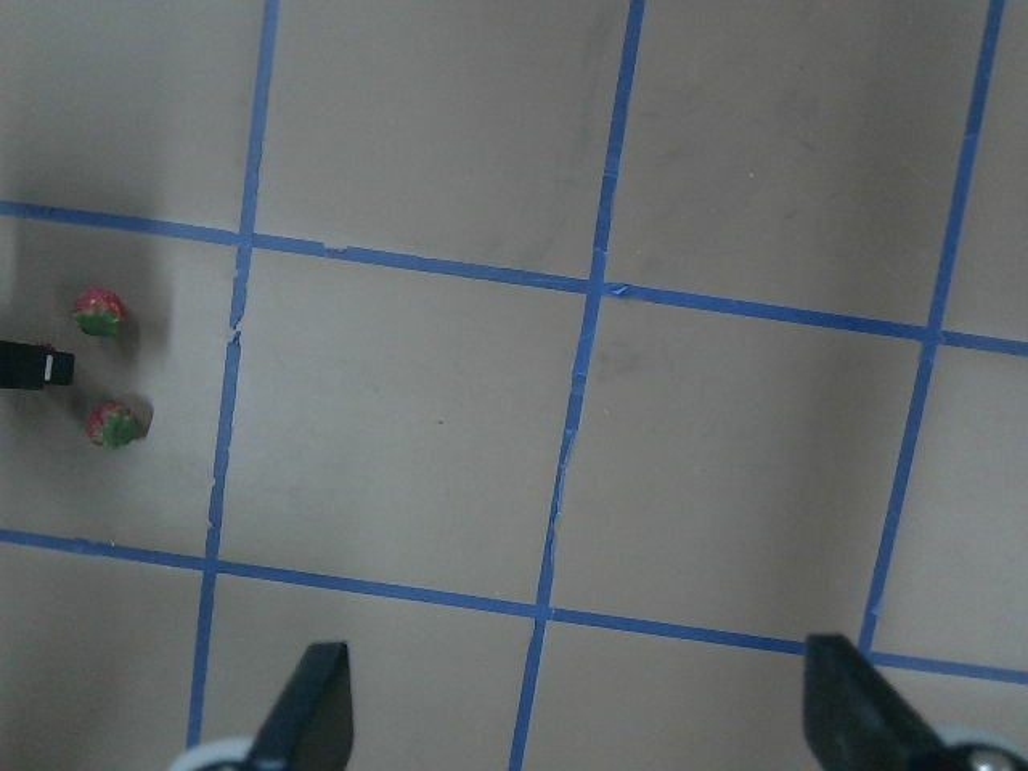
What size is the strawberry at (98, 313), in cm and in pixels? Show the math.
Actual size ≈ 3.1 cm
Endpoints: (91, 335), (106, 291)
Size in pixels = √((106 - 91)² + (335 - 291)²) = 46 px
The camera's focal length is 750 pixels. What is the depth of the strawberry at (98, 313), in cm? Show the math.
Distance from the camera = focal length · actual size / size in pixels = 750 · 3.1 / 46 = 50.5 cm
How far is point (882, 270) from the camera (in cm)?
51.2
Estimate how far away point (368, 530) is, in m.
0.54
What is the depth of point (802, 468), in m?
0.53
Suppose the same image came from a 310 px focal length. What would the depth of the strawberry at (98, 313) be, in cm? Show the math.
Distance from the camera = focal length · actual size / size in pixels = 310 · 3.1 / 46 = 20.9 cm
